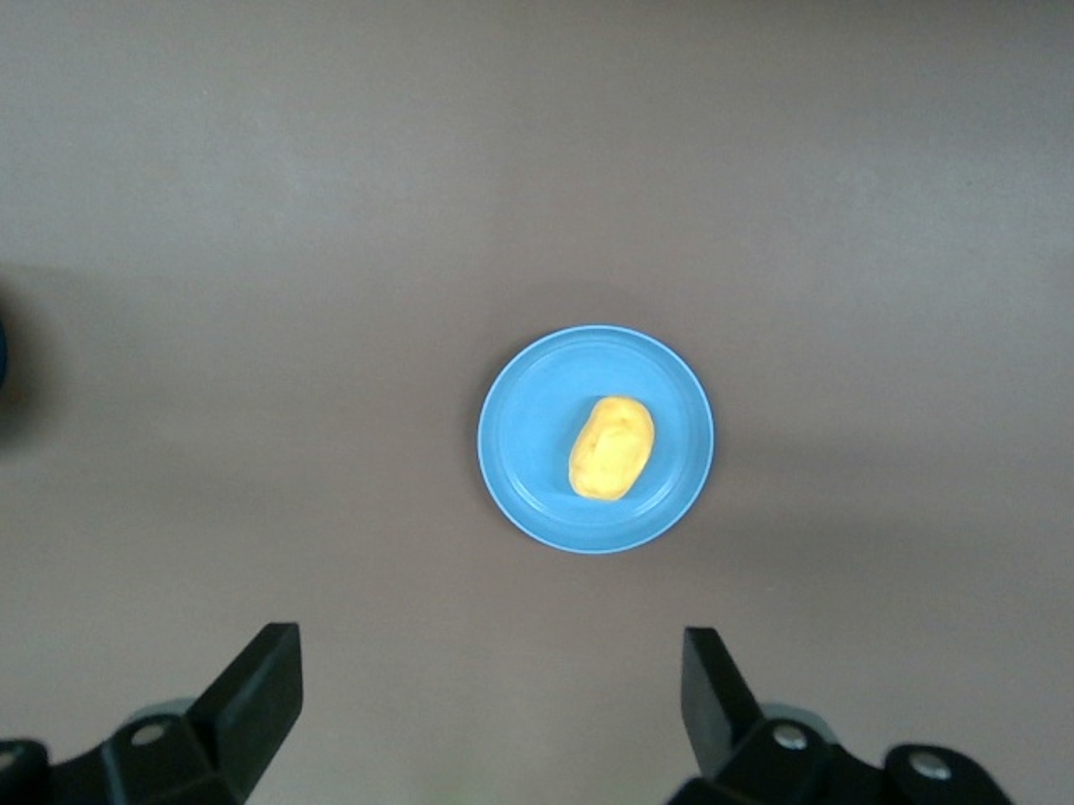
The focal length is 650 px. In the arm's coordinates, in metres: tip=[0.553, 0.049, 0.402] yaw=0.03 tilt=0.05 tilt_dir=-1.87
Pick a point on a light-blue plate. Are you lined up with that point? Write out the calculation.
Light-blue plate: at (542, 398)
Where the gripper would land: (531, 398)
Error right in the image ≈ 0.009 m
Error up in the image ≈ 0.000 m
Image right, in the arm's axes = (cos(yaw), sin(yaw)) = (cos(0.03), sin(0.03)) = (1.000, 0.030)
Image up, in the arm's axes = (-sin(yaw), cos(yaw)) = (-0.030, 1.000)
Move = error right * image right + error up * image up = 0.009 * (1.000, 0.030) + 0.000 * (-0.030, 1.000) = (0.009, 0.000) m
New position = tip + move = (0.553, 0.049) + (0.009, 0.000) = (0.562, 0.049) m
Length of the move = sqrt(0.009^2 + 0.000^2) = 0.009 m
Lined up (within 0.02 m)? 0.009 < 0.02, so yes
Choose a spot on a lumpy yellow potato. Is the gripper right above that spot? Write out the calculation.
Lumpy yellow potato: at (609, 457)
Where the gripper would land: (531, 398)
Error right in the image ≈ 0.063 m
Error up in the image ≈ -0.041 m
Image right, in the arm's axes = (cos(yaw), sin(yaw)) = (cos(0.03), sin(0.03)) = (1.000, 0.030)
Image up, in the arm's axes = (-sin(yaw), cos(yaw)) = (-0.030, 1.000)
Move = error right * image right + error up * image up = 0.063 * (1.000, 0.030) + (-0.041) * (-0.030, 1.000) = (0.064, -0.039) m
New position = tip + move = (0.553, 0.049) + (0.064, -0.039) = (0.617, 0.010) m
Length of the move = sqrt(0.064^2 + (-0.039)^2) = 0.075 m
Lined up (within 0.02 m)? 0.075 >= 0.02, so no
